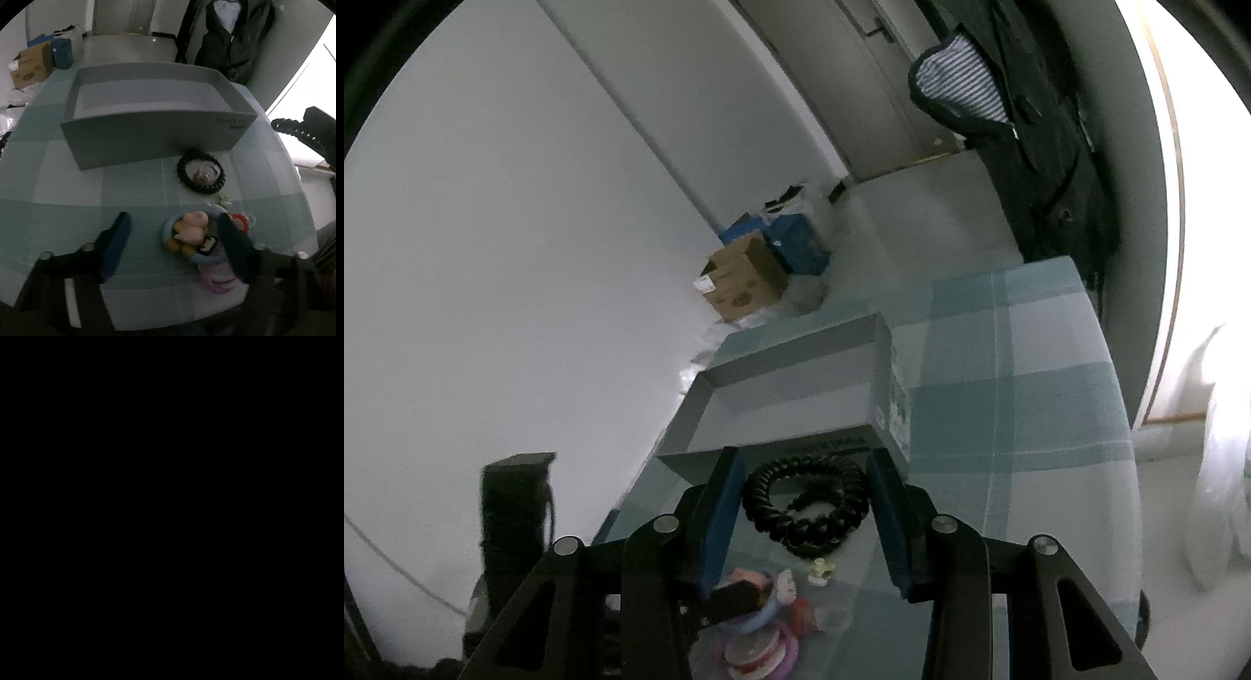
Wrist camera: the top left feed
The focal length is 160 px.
[request] closer to camera: the box near (152, 144) or point (53, 94)?
[reply] box near (152, 144)
[request] closer to camera: point (206, 71) or the cloth near (70, 186)?
[reply] cloth near (70, 186)
[request] closer to camera: point (106, 199) or point (115, 75)?
[reply] point (106, 199)
[request] closer to camera: point (60, 195) or point (162, 170)?
[reply] point (60, 195)
